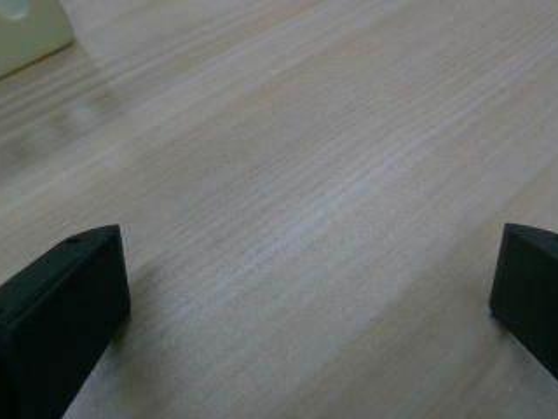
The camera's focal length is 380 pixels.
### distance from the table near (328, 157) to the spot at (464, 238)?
Around 47 millimeters.

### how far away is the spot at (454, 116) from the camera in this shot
Around 131 millimeters.

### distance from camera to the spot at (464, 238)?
Around 109 millimeters.

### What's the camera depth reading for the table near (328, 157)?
Around 123 millimeters.

